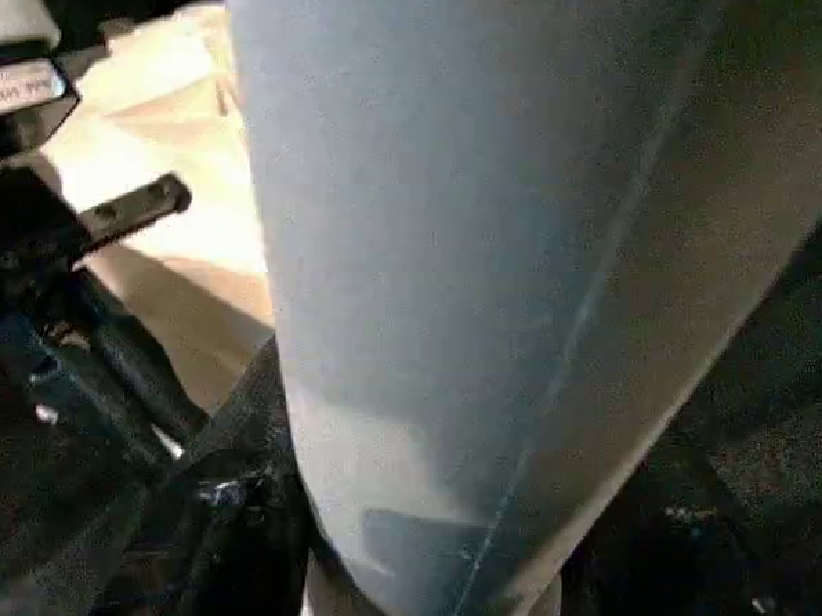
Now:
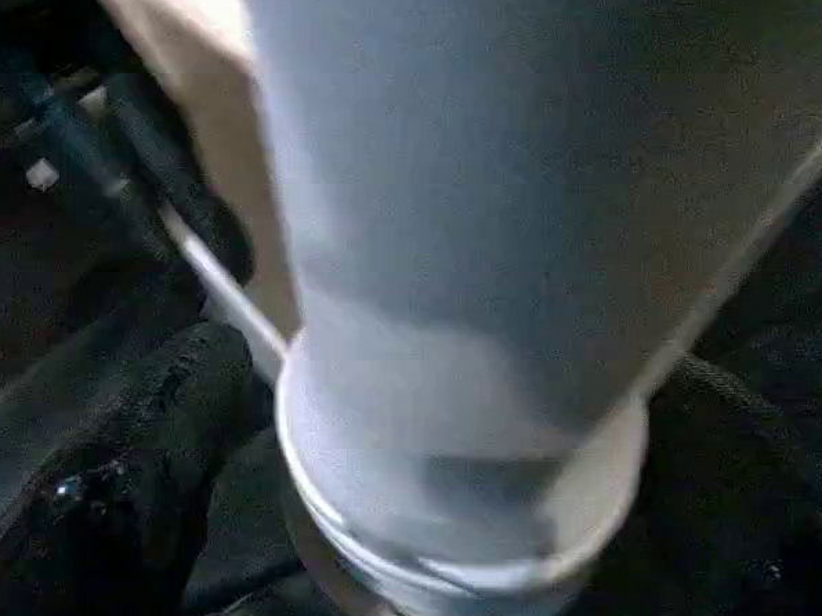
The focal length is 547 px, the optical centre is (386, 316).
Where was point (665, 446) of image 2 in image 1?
on the gripper
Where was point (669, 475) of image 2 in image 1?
on the gripper
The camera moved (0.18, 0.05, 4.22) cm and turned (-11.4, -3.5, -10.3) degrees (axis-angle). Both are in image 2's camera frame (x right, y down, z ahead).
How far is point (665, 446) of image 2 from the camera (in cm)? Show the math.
Same point in image 1: it moves with the camera, so can't triangulate
Estimated depth ≈ 7.2 cm
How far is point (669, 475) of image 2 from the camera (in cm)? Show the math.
Same point in image 1: it moves with the camera, so can't triangulate
Estimated depth ≈ 7.0 cm
